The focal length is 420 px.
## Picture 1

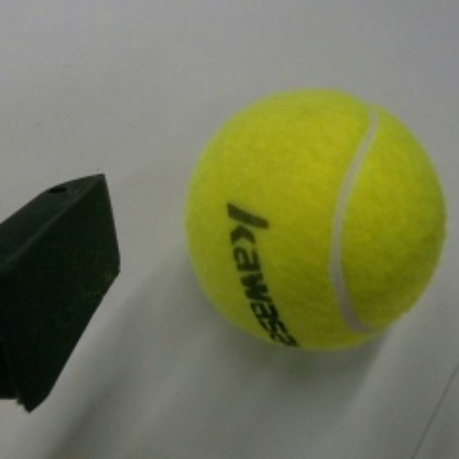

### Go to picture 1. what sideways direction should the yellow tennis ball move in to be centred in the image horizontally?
Left

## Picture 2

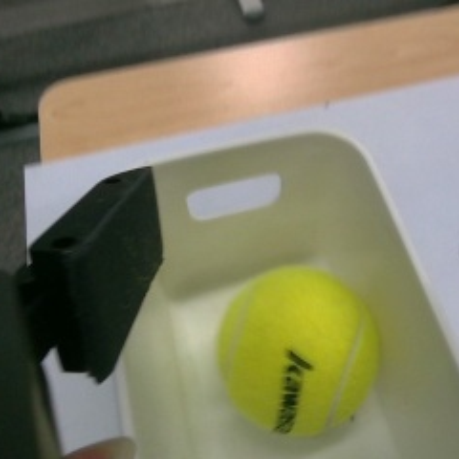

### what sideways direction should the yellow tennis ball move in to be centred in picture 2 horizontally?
Left

